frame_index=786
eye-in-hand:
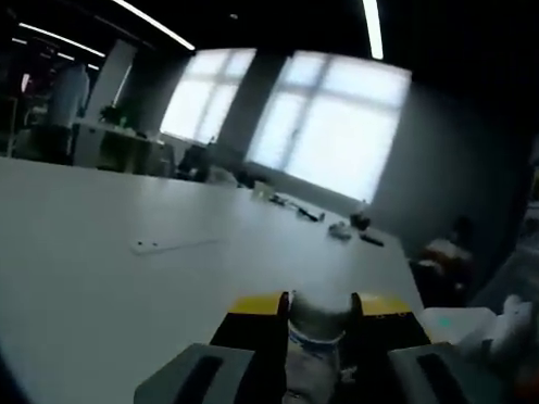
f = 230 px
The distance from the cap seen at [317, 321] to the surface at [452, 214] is 2.67 m.
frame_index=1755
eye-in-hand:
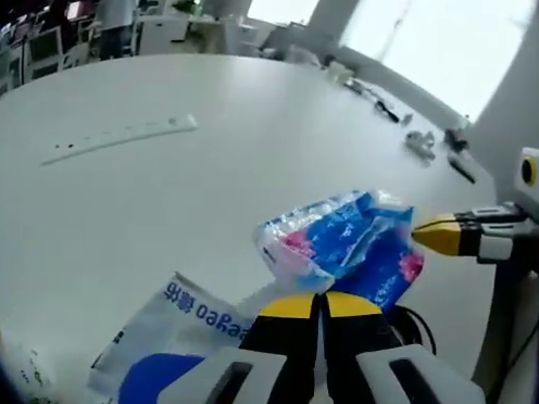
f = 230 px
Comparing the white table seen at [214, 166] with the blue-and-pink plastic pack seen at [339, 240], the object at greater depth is the white table.
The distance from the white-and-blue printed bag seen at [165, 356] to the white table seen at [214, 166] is 0.25 m.
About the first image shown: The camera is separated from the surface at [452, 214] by 1.93 m.
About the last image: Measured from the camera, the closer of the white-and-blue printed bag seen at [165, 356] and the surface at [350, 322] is the surface at [350, 322].
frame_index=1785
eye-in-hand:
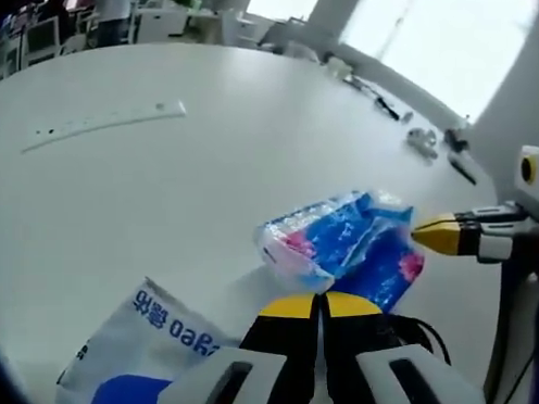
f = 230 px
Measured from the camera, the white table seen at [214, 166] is 0.27 m away.
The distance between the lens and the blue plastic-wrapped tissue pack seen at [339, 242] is 0.16 m.
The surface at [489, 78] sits 1.05 m from the camera.
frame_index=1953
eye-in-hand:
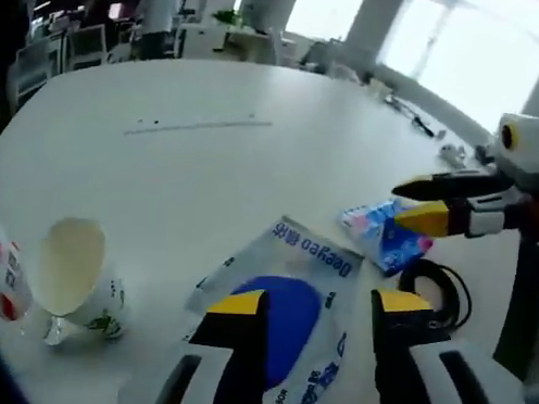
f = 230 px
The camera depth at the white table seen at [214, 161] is 0.33 m.
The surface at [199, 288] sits 0.18 m from the camera.
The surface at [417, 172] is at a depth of 0.48 m.
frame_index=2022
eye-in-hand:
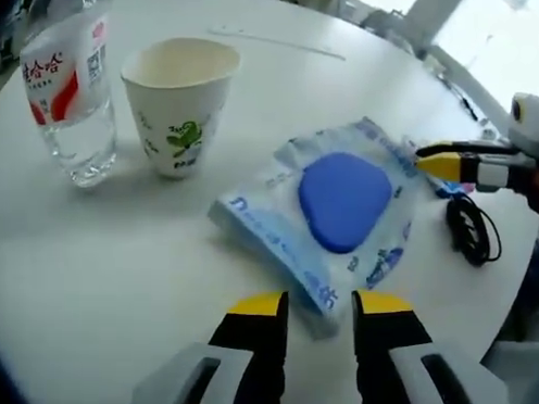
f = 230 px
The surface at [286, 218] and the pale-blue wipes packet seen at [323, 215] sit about 0.03 m from each other.
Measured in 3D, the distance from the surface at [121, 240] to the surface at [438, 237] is 0.29 m.
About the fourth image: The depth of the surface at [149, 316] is 0.16 m.
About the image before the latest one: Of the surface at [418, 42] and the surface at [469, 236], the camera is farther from the surface at [418, 42].
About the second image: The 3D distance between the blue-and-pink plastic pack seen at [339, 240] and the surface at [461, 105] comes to 2.22 m.
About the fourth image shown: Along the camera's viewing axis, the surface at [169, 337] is 0.15 m out.
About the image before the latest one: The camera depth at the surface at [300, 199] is 0.31 m.
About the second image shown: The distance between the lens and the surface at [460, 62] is 1.23 m.
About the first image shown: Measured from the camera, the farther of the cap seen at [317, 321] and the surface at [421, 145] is the surface at [421, 145].
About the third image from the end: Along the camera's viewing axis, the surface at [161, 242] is 0.18 m out.
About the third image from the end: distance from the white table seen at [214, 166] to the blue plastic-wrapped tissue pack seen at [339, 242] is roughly 0.18 m
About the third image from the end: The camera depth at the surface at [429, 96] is 1.57 m.
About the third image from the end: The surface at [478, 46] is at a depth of 1.01 m.
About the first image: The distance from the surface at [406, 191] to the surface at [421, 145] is 0.57 m.
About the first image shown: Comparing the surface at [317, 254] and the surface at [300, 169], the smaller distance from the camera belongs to the surface at [317, 254].
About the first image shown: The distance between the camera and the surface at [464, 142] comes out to 1.84 m.
